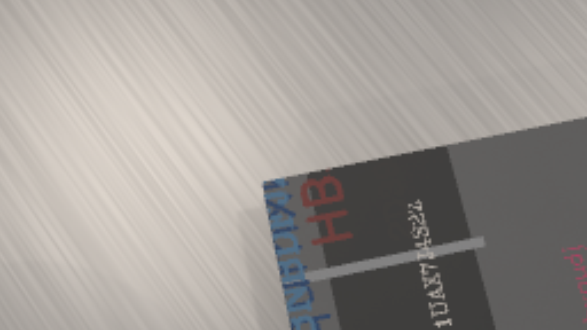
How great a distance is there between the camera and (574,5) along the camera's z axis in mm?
251

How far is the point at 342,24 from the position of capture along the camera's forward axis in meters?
0.249

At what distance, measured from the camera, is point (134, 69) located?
9.68 inches

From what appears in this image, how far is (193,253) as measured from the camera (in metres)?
0.233

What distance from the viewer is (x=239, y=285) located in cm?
23.1

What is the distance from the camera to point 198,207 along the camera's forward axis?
236 millimetres
